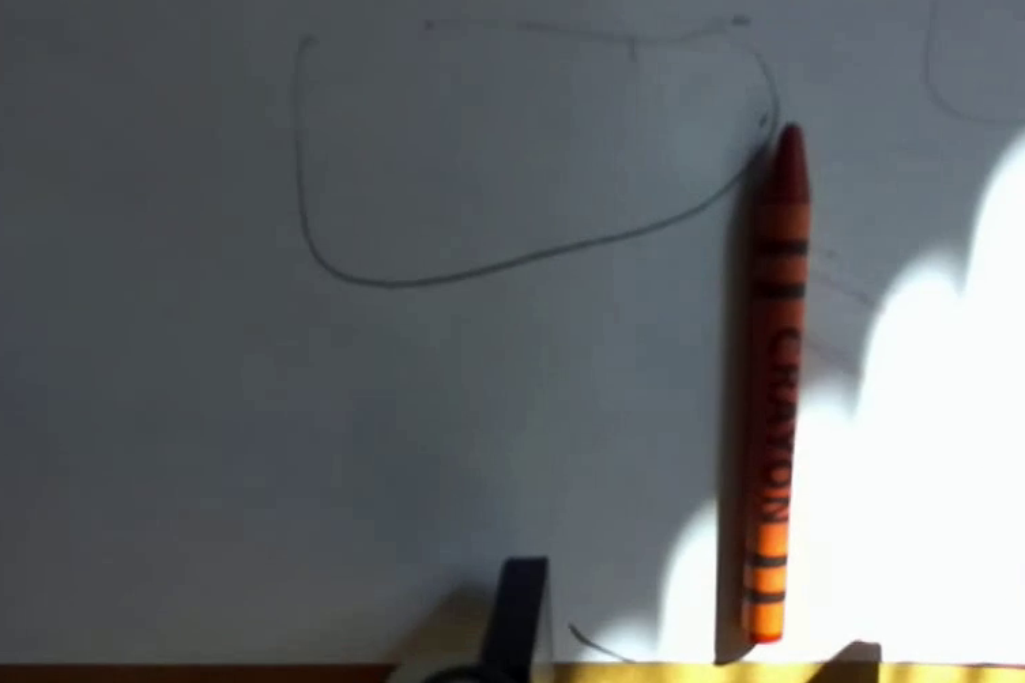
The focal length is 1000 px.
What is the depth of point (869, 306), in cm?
16.1
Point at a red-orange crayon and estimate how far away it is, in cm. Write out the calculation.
Pixel: (779, 370)
Edges: (755, 642), (789, 125)
Apparent size = √((789 - 755)² + (642 - 125)²) = 518 px
Actual size ≈ 8.3 cm
Depth = focal length × actual size / apparent size = 1000 × 8.3 / 518 = 16.0 cm
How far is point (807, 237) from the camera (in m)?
0.151
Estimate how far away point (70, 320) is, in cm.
13.8
